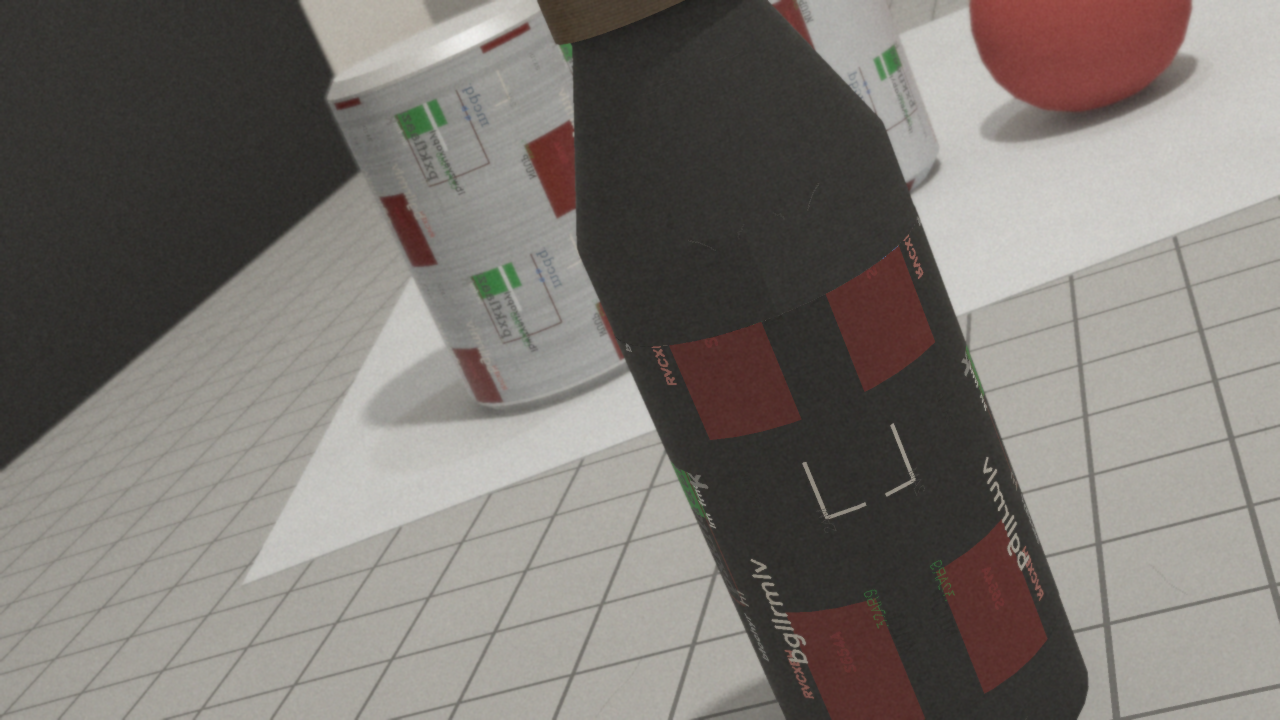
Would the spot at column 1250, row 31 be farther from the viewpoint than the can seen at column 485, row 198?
yep
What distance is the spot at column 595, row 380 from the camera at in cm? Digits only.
48.2
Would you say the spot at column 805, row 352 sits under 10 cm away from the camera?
nope
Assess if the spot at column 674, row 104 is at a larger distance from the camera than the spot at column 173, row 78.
nope
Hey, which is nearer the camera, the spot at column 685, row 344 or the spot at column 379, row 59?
spot at column 685, row 344
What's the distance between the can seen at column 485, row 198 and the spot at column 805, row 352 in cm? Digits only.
25.5
